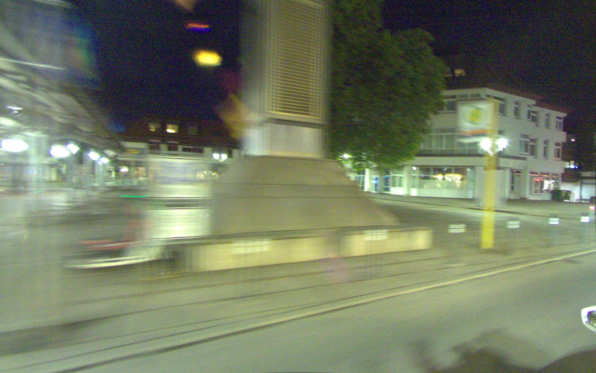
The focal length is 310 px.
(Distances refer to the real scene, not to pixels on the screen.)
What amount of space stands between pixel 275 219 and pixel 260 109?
2676mm

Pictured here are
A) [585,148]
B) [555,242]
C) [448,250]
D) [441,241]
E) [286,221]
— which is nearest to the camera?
[286,221]

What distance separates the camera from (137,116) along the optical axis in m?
50.6

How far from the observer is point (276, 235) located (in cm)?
548

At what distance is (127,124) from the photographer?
160 ft

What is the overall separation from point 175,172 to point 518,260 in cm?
666

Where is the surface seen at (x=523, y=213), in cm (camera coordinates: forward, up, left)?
(1653, -129, -1209)

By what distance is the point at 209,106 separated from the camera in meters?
4.72

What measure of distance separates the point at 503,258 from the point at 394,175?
109ft

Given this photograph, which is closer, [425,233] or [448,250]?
[448,250]

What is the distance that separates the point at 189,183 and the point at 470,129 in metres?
6.96

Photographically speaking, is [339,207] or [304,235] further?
[339,207]

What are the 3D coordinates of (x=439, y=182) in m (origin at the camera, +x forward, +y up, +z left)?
(33.96, 0.67, -15.45)

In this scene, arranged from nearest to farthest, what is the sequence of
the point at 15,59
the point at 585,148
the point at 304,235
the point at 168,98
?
1. the point at 15,59
2. the point at 168,98
3. the point at 304,235
4. the point at 585,148

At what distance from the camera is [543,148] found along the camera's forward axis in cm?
3998

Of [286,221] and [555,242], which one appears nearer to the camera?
[286,221]

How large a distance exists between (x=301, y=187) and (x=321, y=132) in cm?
186

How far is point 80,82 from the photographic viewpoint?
312cm

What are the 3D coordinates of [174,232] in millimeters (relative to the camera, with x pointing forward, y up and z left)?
(4533, -625, 1868)

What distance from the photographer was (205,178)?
4.70m

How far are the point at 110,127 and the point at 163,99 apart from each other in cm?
1242

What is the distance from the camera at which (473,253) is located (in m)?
6.52

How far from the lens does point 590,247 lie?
7.94 m
